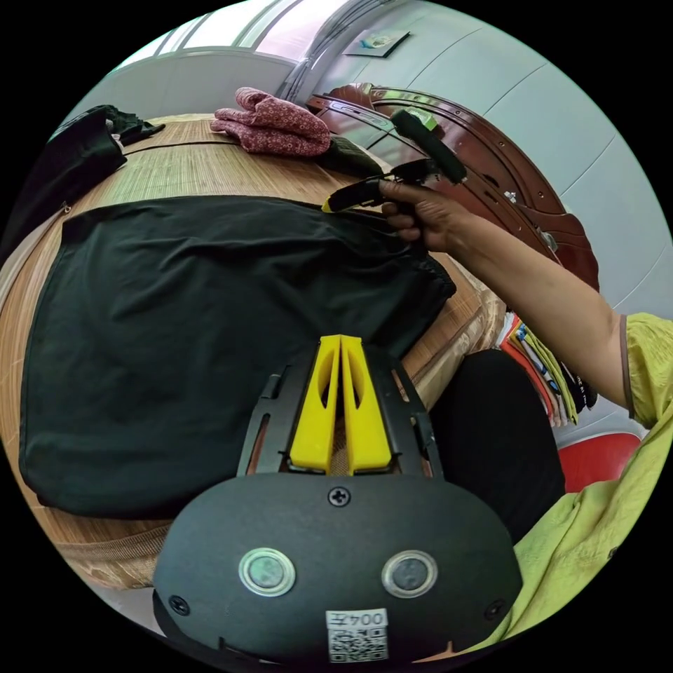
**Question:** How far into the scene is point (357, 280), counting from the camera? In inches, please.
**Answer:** 9.3 in

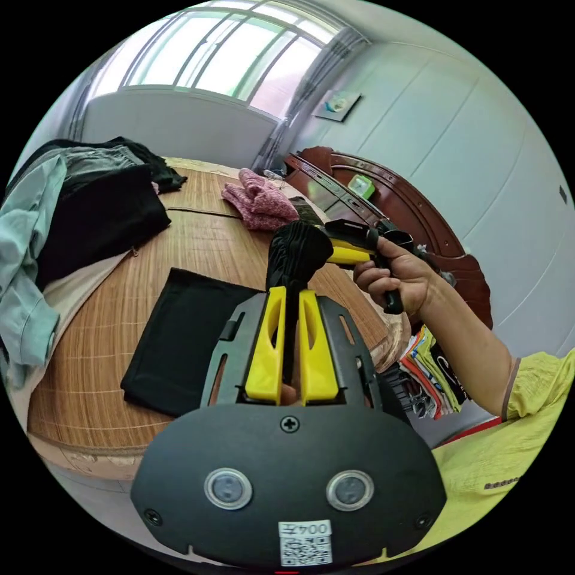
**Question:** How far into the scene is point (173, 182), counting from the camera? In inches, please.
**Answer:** 24.1 in

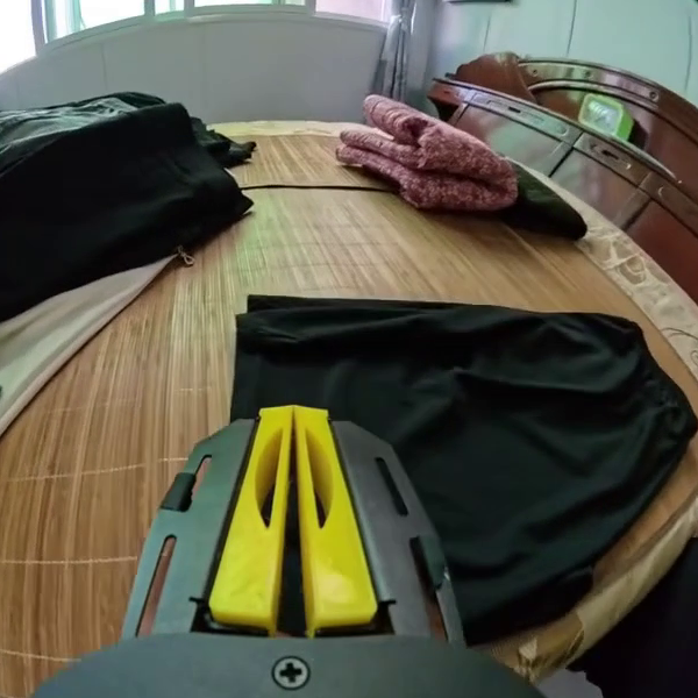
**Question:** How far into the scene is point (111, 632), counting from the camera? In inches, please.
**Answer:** 4.3 in

